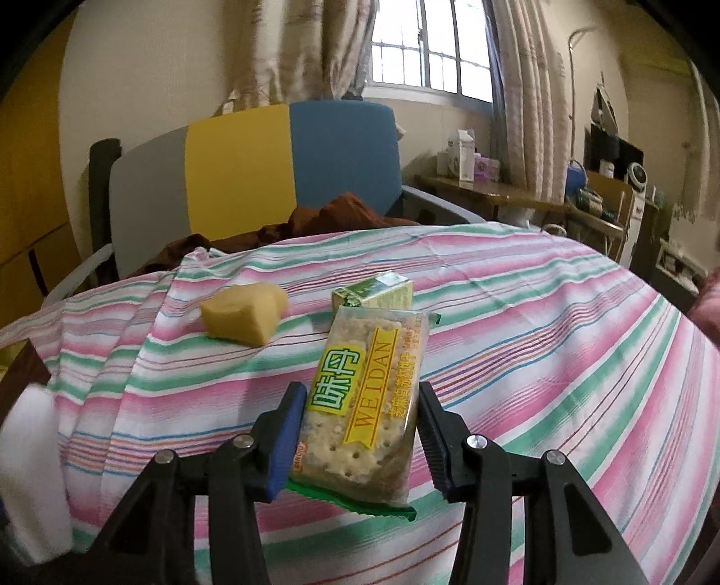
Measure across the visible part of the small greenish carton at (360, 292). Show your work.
True span ≈ 7.5 cm
Edge pixels: (331, 295), (412, 289)
Span in pixels = √((412 − 331)² + (295 − 289)²) = 81 px
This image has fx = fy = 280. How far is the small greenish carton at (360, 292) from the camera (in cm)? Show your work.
Distance from the camera = focal length × true span ÷ span in pixels = 280 × 7.5 ÷ 81 = 25.9 cm
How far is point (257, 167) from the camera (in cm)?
75.9
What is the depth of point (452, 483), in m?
0.064
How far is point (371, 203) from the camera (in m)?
0.887
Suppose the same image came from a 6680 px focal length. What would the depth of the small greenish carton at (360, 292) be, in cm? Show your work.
Distance from the camera = focal length × true span ÷ span in pixels = 6680 × 7.5 ÷ 81 = 618.5 cm
